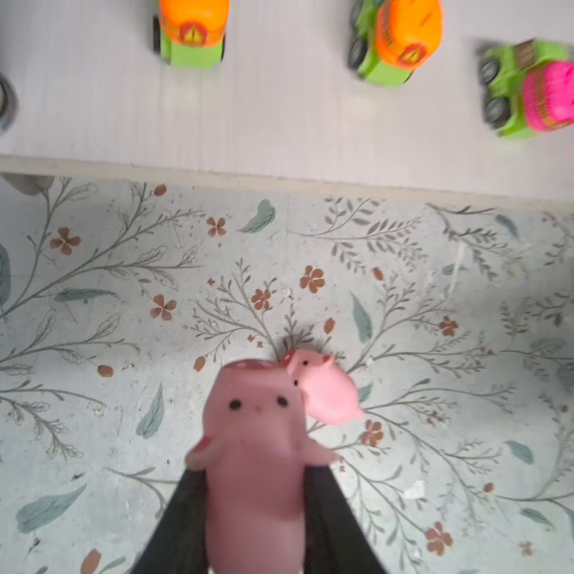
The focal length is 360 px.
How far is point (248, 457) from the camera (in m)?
0.08
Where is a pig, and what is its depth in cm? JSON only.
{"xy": [253, 451], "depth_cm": 7.8}
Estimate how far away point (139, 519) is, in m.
0.18
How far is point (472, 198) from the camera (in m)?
0.19
